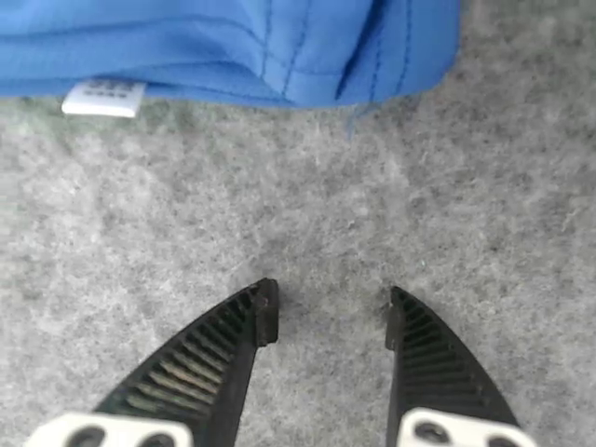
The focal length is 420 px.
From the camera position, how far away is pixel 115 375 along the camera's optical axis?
0.127 m

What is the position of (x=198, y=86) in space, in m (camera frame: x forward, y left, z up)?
(0.099, 0.025, 0.032)

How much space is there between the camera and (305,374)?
5.02 inches

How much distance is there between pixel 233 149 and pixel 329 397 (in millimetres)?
80

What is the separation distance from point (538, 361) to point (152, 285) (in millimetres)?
117

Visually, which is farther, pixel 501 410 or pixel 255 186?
pixel 255 186

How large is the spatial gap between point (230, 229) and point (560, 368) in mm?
108

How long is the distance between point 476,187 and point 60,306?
12.2 cm

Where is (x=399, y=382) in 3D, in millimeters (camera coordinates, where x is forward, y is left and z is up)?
(88, -19, -33)

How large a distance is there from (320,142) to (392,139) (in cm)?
1.9

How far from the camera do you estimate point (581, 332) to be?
0.126m

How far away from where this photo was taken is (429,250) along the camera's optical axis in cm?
11.9

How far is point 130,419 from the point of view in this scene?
74mm

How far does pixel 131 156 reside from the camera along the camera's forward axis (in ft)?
0.365

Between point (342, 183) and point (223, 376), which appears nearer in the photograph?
point (223, 376)

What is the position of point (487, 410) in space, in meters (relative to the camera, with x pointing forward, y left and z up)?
(0.080, -0.034, -0.035)

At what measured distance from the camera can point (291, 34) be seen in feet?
0.262

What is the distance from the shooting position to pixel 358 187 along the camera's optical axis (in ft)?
0.374

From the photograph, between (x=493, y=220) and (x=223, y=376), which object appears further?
(x=493, y=220)

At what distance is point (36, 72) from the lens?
0.089 meters

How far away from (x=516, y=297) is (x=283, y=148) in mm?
80
